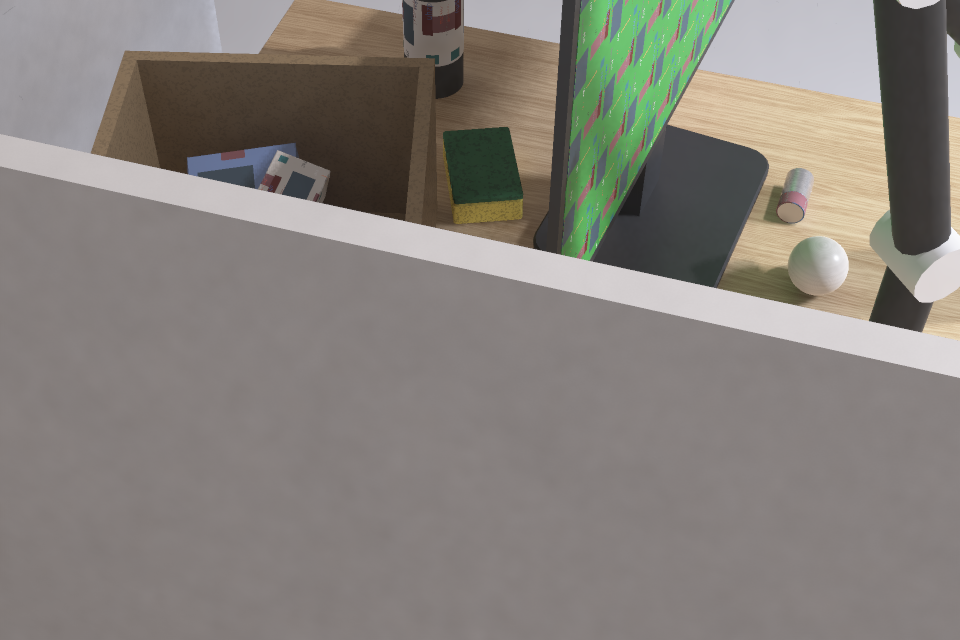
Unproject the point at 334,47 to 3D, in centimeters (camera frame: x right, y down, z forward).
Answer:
(-15.3, -28.6, 142.1)

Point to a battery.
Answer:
[795, 195]

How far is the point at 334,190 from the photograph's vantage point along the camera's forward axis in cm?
122.9

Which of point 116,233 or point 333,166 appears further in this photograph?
point 333,166

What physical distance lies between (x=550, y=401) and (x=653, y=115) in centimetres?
53.7

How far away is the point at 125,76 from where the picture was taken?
1111 mm

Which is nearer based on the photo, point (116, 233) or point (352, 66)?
point (116, 233)

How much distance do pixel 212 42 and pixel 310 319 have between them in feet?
3.337

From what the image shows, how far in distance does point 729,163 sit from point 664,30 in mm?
278

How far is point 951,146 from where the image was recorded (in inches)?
52.14

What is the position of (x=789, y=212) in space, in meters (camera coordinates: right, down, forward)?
(0.283, -0.098, 1.239)

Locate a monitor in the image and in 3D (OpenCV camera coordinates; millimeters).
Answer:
[617,133], at (101, -137, 997)

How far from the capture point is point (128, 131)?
110.8 centimetres

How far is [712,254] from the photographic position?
47.48 inches

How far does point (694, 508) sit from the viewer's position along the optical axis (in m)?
0.643

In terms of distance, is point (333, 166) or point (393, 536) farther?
point (333, 166)

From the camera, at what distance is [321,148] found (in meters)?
1.193

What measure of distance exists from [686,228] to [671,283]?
2.216ft

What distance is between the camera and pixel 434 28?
1302 millimetres
